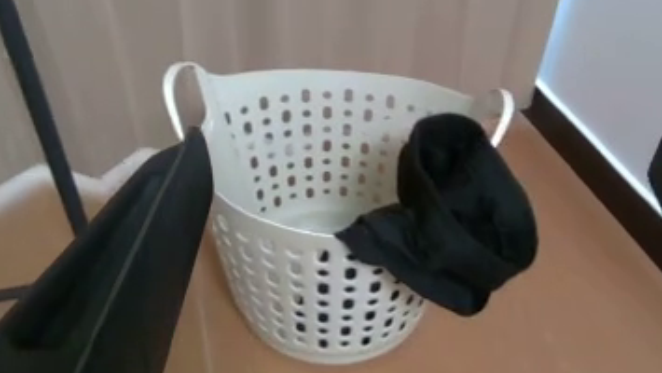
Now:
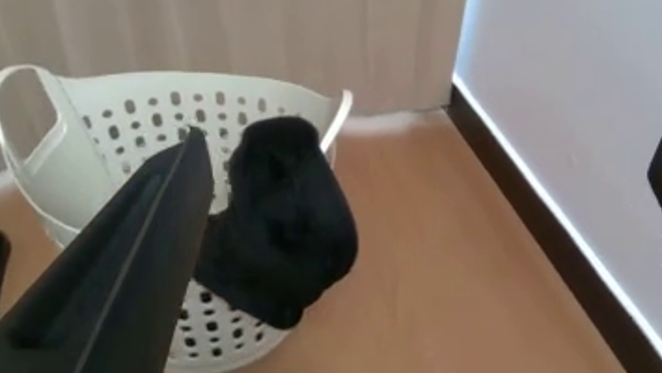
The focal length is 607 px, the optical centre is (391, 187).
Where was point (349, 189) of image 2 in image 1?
hidden
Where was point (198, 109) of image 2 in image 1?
[326, 106]
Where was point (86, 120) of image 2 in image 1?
[227, 116]
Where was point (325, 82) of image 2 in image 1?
hidden
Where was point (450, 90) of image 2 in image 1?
[532, 93]
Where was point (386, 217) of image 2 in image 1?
hidden
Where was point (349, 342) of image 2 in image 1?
[472, 333]
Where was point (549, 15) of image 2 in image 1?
[657, 20]
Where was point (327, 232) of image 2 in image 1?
[509, 222]
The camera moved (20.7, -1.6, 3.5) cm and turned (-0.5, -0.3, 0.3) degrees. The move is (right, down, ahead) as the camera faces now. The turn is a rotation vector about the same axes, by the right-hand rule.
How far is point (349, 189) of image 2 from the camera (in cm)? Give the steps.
Same point in image 1: hidden, so can't triangulate
Depth ~ 125.5 cm
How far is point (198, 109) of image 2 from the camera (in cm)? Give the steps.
Same point in image 1: (326, 106)
Lens distortion: small
Corrected for the turn = (326, 106) rotated by (0.5, 0.3, -0.3) degrees = (329, 101)
Shift in x = 329 - 198 = 131 px
Pixels from centre = 329 - 391 = -62 px
Depth = (focal length * move right - pixels from centre * move ahead) / shift = (607 * 20.7 - (-62) * 3.5) / 131 = (12564.9 - (-217)) / 131 = 12781.9 / 131 = 97.6 cm
